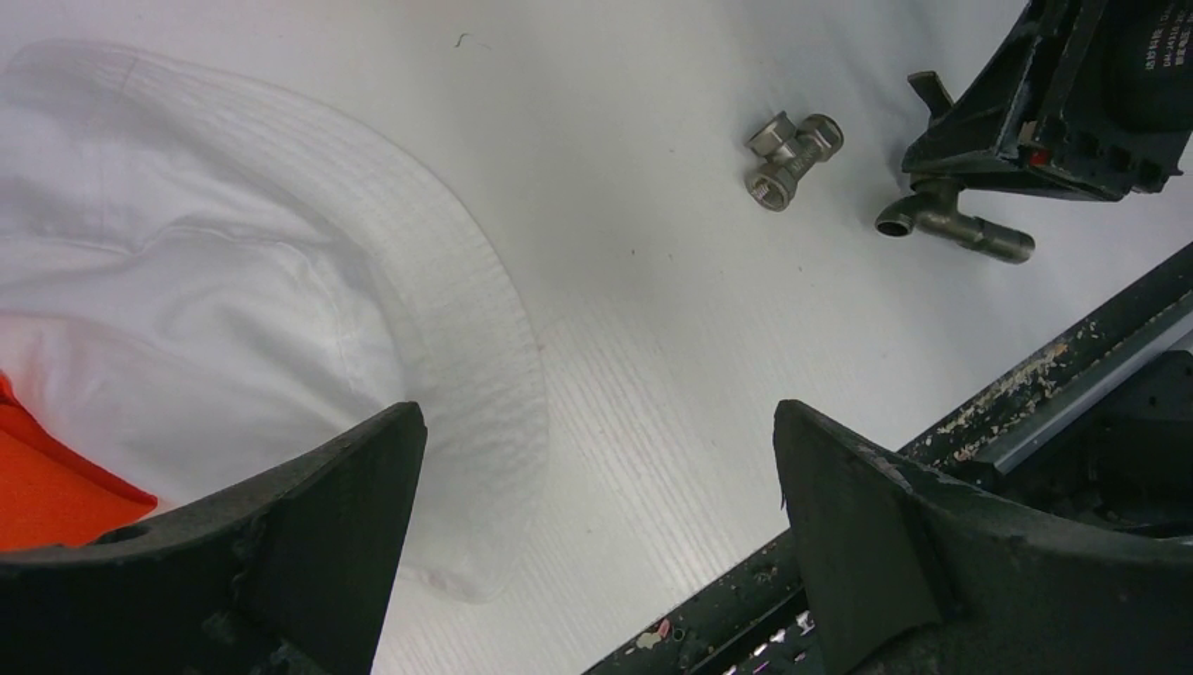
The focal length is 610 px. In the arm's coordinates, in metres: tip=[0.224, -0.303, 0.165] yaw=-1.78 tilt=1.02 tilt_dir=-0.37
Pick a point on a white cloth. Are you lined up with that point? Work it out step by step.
White cloth: at (259, 288)
Going straight down, the gripper lands at: (522, 413)
Offset right in the picture ~ -0.098 m
Offset up in the picture ~ 0.043 m
Picture right, in the arm's axes = (cos(yaw), sin(yaw)) = (cos(-1.78), sin(-1.78)) = (-0.208, -0.978)
Picture up, in the arm's axes = (-sin(yaw), cos(yaw)) = (0.978, -0.208)
Move = offset right * picture right + offset up * picture up = -0.098 * (-0.208, -0.978) + 0.043 * (0.978, -0.208) = (0.062, 0.087) m
Goal = tip + move = (0.224, -0.303) + (0.062, 0.087) = (0.286, -0.216) m
Length of the move = sqrt(0.062**2 + 0.087**2) = 0.107 m
Lined up (within 0.02 m)? 0.107 >= 0.02, so no
